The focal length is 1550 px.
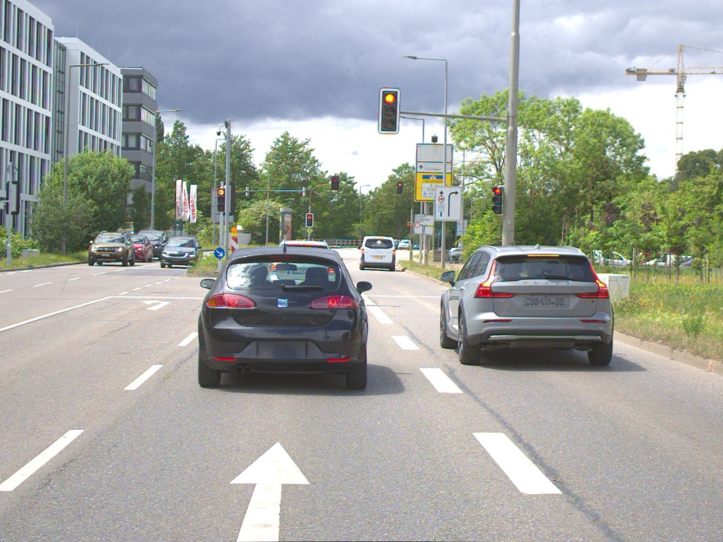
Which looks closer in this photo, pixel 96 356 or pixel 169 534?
pixel 169 534

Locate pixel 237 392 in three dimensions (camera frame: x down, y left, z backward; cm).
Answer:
(120, 123, -1540)

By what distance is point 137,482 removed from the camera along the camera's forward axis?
9721mm

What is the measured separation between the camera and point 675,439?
40.0ft

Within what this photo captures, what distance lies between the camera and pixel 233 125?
212 feet

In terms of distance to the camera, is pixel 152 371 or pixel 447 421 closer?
pixel 447 421

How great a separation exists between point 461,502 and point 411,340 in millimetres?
14759

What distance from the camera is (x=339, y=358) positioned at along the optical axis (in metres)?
14.9

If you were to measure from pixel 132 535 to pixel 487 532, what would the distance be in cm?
187

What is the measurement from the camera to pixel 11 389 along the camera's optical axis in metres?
15.4

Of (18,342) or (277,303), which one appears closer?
(277,303)

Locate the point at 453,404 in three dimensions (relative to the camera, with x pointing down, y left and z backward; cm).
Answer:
(126, -87, -1472)

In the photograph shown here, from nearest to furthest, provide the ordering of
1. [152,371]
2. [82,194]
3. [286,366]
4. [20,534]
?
1. [20,534]
2. [286,366]
3. [152,371]
4. [82,194]

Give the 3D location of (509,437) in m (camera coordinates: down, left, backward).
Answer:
(1.29, -1.16, -12.13)

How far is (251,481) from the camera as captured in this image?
9837mm

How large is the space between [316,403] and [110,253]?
58547 mm

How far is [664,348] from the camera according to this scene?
21.5 meters

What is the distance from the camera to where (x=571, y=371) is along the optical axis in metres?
18.4

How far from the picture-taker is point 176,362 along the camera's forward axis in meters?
19.1

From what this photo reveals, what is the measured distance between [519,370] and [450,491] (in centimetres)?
906

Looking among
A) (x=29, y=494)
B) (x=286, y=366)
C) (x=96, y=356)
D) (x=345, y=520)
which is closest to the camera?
(x=345, y=520)

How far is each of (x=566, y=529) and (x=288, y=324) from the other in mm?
6913

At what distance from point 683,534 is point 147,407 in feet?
22.9
